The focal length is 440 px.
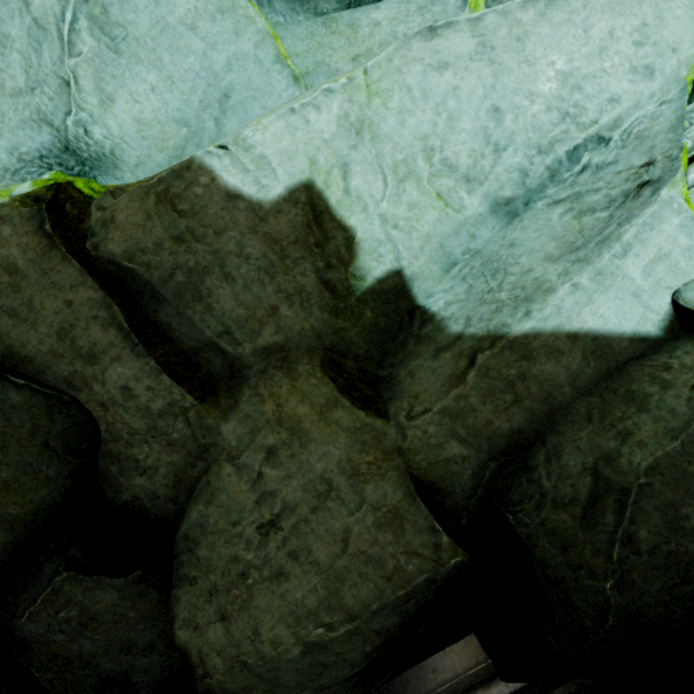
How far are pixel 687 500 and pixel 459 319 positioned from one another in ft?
3.90

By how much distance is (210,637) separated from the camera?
7.40 feet

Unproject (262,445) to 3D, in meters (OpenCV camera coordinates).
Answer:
(-0.41, 0.48, 2.17)

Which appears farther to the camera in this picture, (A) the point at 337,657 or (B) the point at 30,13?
(B) the point at 30,13

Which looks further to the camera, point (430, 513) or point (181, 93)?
point (181, 93)

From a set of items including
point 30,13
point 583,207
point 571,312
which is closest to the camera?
point 571,312

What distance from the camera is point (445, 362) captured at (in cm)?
214

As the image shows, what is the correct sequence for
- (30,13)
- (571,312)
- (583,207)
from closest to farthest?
1. (571,312)
2. (583,207)
3. (30,13)

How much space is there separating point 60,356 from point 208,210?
982 mm

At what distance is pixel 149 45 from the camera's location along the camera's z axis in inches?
109

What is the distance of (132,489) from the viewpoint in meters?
2.35

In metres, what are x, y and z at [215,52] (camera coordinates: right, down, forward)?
(-0.85, -1.91, 2.88)

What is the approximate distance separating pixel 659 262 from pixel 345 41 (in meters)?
2.78

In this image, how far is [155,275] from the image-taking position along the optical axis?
214cm

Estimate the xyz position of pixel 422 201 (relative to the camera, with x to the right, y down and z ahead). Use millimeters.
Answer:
(388, -743, 2214)

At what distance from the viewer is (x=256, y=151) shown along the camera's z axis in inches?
82.5

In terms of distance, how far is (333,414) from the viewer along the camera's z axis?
7.05 feet

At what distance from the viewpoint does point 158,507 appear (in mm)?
2414

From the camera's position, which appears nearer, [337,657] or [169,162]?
[337,657]

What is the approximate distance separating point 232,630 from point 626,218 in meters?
2.72

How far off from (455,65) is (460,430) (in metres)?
1.77

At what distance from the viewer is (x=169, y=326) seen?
2228 millimetres

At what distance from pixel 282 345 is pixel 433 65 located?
1.56 m
